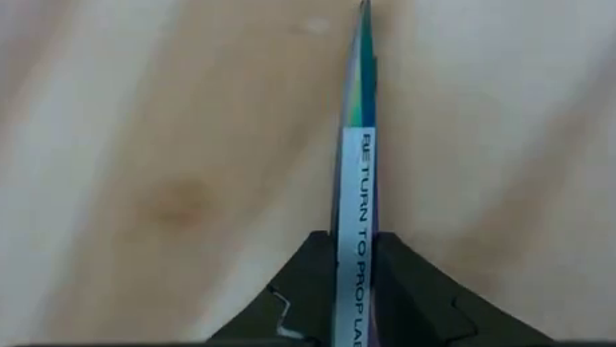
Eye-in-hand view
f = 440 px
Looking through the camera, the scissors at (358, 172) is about 10 cm away.
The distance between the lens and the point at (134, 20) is 10 cm.
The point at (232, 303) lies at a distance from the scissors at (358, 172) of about 6 cm.
